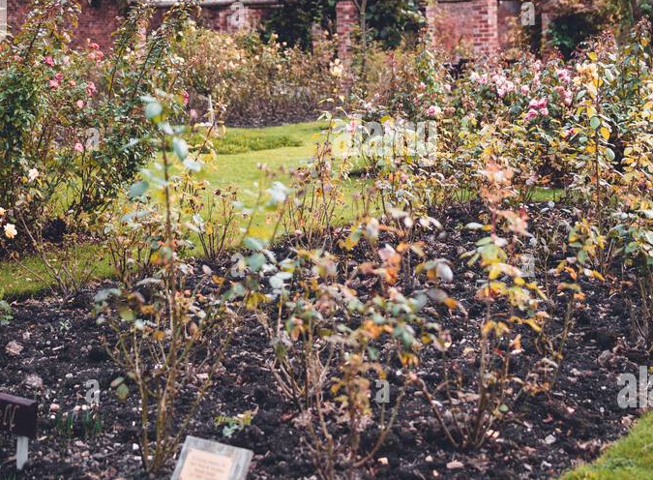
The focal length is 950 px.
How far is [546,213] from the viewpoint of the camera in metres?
5.71

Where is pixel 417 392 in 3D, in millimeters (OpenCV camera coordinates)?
(372, 619, 3903)

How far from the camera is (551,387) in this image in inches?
154

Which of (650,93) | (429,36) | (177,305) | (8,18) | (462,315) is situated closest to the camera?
(177,305)

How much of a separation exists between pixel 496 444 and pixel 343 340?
811 millimetres

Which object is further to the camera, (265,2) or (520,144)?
(265,2)

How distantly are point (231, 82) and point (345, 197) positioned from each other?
6532 millimetres

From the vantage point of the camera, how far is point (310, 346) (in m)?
3.30

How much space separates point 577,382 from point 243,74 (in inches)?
396

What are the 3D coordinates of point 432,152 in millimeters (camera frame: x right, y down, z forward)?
(670, -550, 5937)

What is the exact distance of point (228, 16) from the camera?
1862 cm

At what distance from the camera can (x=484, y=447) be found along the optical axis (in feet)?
11.4

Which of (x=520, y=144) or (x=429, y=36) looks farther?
(x=429, y=36)

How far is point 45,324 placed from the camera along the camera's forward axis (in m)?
4.89

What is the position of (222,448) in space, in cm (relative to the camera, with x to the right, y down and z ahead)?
(-33, 67, 315)

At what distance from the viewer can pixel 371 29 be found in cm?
1556

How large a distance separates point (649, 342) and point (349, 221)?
2.35 meters

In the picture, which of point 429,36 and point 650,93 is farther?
point 429,36

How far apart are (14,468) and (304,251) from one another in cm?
139

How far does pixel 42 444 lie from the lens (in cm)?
370

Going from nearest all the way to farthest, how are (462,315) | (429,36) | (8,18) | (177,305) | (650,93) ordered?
(177,305)
(462,315)
(650,93)
(429,36)
(8,18)

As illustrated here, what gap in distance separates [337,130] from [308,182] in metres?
0.91

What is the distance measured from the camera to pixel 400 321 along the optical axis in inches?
117
